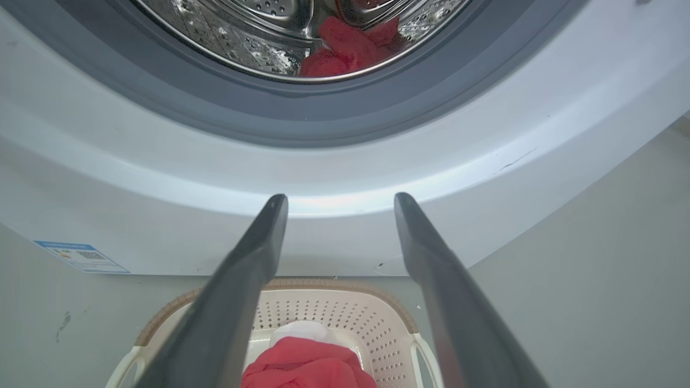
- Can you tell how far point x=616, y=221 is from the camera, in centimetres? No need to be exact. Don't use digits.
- sixty-five centimetres
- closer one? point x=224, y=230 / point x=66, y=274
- point x=224, y=230
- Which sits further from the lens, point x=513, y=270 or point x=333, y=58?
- point x=513, y=270
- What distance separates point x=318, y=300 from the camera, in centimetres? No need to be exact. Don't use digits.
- thirty-six centimetres
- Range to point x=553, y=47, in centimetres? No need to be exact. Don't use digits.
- seventeen centimetres
